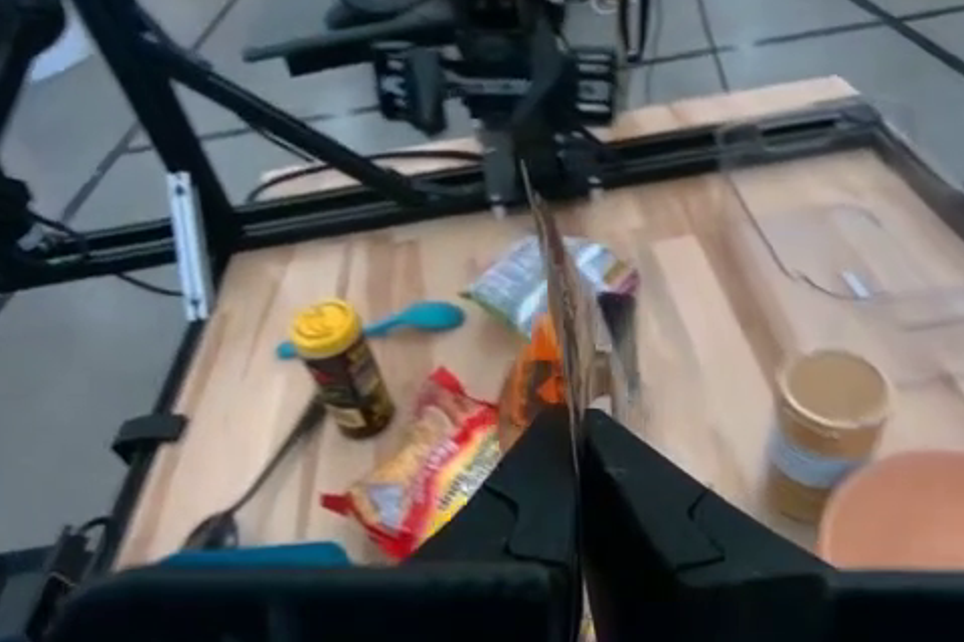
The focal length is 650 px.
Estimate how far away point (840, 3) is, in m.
3.21
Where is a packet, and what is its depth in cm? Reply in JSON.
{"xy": [405, 500], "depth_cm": 42.7}
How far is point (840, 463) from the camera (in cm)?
35.8
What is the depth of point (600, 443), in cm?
8.7
